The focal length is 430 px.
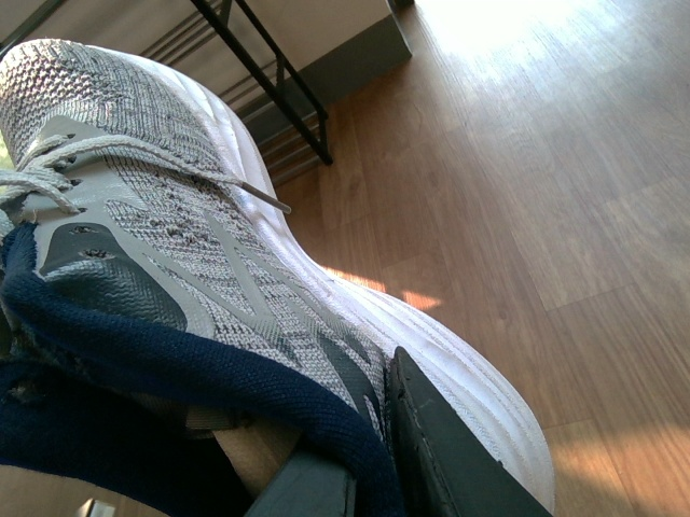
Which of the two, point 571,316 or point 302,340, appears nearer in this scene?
point 302,340

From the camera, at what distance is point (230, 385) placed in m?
0.062

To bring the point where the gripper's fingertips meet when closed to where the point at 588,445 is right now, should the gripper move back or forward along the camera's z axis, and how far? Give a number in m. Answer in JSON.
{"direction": "forward", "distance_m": 0.387}

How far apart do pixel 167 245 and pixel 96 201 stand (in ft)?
0.076

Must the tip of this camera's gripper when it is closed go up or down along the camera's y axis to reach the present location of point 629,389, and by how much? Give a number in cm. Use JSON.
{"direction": "down", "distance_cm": 12.3}

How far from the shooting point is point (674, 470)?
444 millimetres

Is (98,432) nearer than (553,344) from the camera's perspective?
Yes

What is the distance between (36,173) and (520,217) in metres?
0.634

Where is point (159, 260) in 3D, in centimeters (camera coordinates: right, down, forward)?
(-3.6, -0.1, 8.4)

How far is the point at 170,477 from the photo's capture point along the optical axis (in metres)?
0.098

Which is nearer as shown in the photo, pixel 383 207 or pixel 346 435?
pixel 346 435

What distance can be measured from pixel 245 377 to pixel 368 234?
0.713 m

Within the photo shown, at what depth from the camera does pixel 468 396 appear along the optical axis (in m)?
0.114

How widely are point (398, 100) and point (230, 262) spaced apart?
0.917 m

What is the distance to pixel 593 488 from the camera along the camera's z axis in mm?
469

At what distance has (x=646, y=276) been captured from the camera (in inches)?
20.86

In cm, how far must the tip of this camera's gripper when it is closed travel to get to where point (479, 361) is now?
4.6

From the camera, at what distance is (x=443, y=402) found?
0.253ft

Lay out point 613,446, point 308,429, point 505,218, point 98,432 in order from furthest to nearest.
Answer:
point 505,218
point 613,446
point 98,432
point 308,429

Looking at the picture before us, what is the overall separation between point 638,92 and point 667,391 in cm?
44.4

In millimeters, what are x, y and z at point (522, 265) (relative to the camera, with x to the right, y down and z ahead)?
(252, 3, 608)

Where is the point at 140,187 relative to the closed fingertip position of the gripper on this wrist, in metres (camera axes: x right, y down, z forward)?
(-0.059, -0.042, 0.007)

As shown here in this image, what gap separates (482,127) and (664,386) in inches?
19.08

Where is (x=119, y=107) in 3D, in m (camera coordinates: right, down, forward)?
(-0.076, -0.052, 0.142)

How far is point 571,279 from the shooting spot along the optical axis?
570mm

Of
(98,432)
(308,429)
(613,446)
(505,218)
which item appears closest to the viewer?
(308,429)

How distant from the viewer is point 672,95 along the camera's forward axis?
24.18 inches
